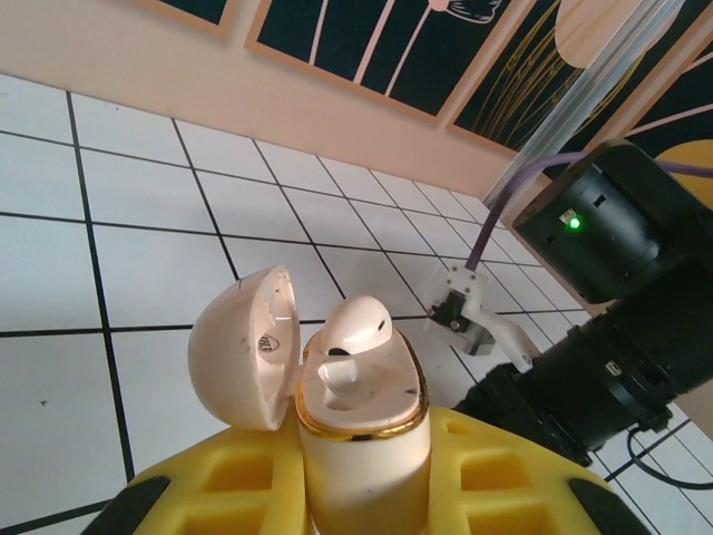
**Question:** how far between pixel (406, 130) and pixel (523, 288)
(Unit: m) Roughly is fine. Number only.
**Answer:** 0.29

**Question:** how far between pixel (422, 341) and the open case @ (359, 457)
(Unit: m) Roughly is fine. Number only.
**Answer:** 0.36

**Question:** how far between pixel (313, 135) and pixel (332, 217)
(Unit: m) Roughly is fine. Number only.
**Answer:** 0.15

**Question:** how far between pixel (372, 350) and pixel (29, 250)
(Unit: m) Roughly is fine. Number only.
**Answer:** 0.28

